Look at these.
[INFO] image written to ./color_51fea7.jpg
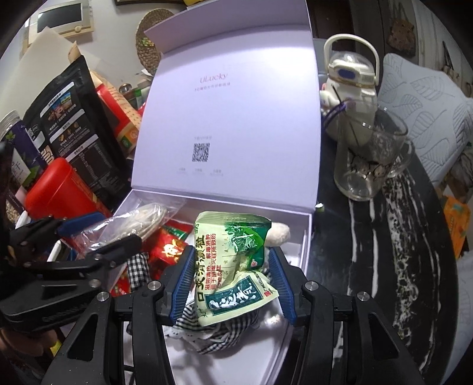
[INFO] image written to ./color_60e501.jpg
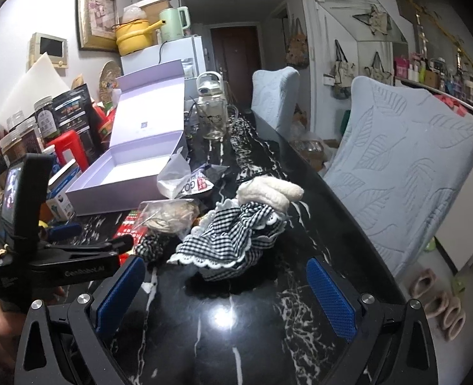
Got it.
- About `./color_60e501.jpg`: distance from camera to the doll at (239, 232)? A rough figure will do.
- 175 mm
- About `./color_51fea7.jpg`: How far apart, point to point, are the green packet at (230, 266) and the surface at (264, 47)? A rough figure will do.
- 218 mm
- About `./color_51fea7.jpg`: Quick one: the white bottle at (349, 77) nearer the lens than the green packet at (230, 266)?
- no
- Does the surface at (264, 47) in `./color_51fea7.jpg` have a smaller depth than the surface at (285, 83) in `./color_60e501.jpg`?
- yes
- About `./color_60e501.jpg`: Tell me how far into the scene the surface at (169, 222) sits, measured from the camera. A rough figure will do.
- 213 mm
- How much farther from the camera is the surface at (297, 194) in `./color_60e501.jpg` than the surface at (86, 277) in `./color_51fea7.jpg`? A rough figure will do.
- 108 mm
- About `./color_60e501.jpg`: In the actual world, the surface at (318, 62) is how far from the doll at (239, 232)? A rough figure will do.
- 2096 mm
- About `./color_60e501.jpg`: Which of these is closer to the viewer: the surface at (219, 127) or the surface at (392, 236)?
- the surface at (392, 236)
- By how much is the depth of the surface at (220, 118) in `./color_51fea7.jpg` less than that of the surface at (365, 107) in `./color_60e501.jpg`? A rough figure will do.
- 276 mm
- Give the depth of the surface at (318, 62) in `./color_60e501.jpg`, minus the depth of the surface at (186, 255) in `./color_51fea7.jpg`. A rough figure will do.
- 1437 mm
